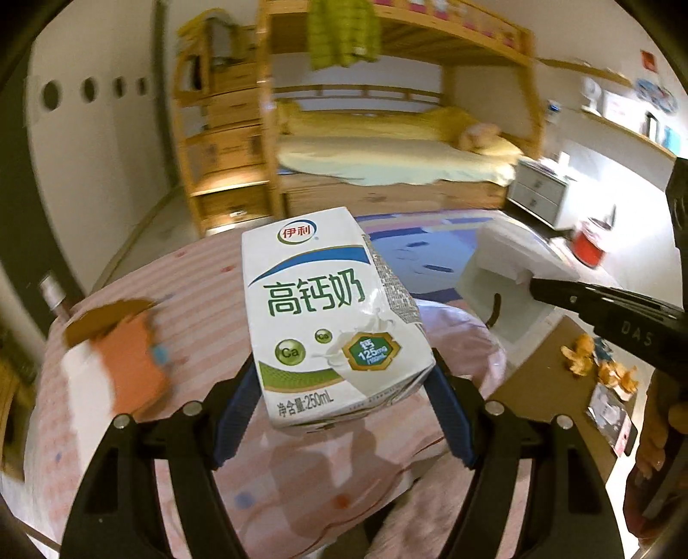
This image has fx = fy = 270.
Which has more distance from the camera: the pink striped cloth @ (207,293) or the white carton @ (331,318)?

the pink striped cloth

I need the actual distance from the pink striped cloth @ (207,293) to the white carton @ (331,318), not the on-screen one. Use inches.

about 11.1 inches

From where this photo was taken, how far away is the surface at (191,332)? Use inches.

about 10.6 inches

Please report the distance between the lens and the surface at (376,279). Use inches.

about 4.6 inches

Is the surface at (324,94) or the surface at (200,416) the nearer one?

the surface at (200,416)

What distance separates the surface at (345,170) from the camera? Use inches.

about 47.8 inches

